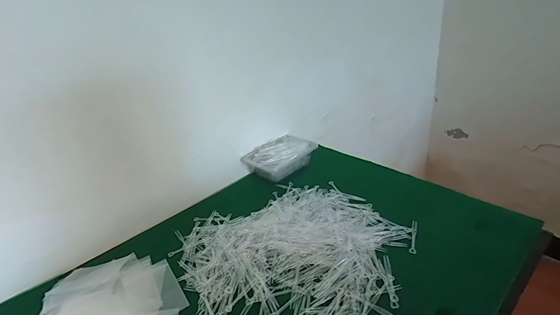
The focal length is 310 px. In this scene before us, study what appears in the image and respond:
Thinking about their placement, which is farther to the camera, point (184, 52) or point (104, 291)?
point (184, 52)

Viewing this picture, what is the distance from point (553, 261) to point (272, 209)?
134.1cm

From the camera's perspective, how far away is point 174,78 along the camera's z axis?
2.888ft

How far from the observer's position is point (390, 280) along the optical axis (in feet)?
1.618

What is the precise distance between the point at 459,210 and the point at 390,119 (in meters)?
0.689

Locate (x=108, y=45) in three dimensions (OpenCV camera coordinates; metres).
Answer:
(-0.453, -0.295, 0.814)

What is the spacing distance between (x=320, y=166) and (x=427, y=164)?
3.420 feet

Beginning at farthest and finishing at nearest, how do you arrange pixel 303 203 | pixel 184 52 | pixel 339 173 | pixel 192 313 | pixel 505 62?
1. pixel 184 52
2. pixel 339 173
3. pixel 303 203
4. pixel 192 313
5. pixel 505 62

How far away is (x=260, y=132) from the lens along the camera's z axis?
0.924 m

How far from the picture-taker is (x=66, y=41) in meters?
0.776

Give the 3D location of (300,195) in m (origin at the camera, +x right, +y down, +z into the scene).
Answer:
(0.047, 0.089, 0.722)

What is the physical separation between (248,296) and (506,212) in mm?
513

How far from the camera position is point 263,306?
490 millimetres

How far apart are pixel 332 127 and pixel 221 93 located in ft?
1.497

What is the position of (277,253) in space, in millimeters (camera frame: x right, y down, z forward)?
(-5, 176, 567)

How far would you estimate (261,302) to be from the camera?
498 mm

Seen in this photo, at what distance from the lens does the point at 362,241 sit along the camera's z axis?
55.8 cm

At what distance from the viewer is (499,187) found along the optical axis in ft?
4.468

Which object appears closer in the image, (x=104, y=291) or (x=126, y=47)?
(x=104, y=291)

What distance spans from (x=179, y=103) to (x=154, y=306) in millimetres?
564

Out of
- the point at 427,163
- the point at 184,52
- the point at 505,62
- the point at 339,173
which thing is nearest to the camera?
the point at 505,62

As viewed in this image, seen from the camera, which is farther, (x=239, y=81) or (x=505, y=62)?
(x=239, y=81)

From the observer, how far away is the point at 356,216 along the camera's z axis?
634 mm
